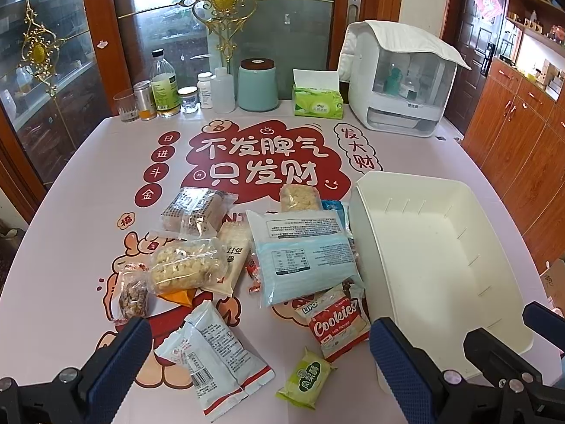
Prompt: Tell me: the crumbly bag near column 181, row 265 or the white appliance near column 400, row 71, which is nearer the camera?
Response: the crumbly bag

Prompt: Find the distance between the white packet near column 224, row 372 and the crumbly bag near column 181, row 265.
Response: 5.6 inches

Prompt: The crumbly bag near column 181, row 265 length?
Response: 3.9 inches

